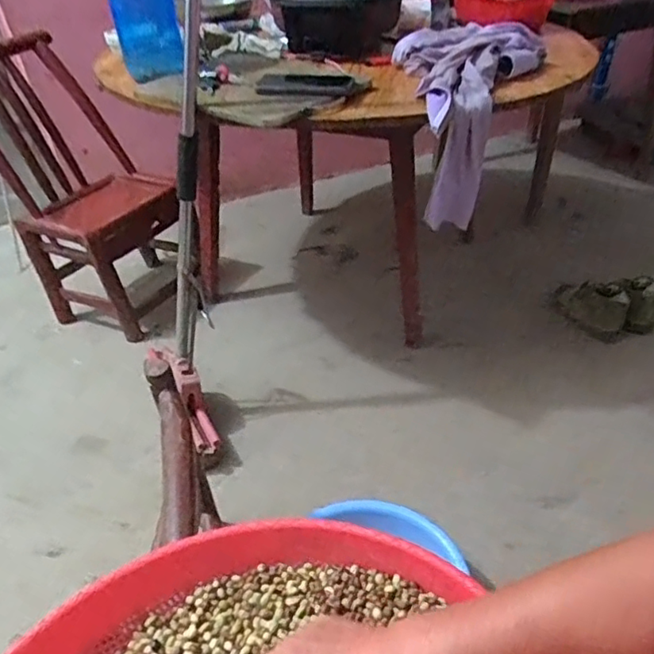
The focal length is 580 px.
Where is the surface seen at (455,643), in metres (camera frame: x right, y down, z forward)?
(0.085, 0.211, 0.360)

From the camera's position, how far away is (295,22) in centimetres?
123.4

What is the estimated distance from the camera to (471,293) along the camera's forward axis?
60.93 inches

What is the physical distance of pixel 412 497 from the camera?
1.060 m

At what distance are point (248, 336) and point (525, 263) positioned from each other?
75.6cm

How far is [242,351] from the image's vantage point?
1.482 meters

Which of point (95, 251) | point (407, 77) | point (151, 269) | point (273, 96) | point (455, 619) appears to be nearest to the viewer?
point (455, 619)

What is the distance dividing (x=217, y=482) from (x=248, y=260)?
112.8 cm

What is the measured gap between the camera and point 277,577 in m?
0.531

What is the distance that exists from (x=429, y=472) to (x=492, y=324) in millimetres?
639

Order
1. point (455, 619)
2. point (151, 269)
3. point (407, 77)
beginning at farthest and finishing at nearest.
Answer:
point (151, 269)
point (407, 77)
point (455, 619)

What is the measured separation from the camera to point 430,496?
3.478ft

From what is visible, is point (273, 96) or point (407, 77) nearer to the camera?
point (273, 96)

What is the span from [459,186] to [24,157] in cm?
107.3

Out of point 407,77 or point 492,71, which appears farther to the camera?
point 407,77

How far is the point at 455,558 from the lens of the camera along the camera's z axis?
35.85 inches

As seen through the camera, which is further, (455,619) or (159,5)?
(159,5)

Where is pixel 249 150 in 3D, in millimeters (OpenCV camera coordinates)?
(-254, -591, 2062)

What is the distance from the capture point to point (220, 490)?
1.068m

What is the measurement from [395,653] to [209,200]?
1.292 meters

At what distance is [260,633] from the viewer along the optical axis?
1.585 feet

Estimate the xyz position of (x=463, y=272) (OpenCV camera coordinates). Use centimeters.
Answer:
(36.7, -14.1, 152.5)

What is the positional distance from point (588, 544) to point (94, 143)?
70.16 inches
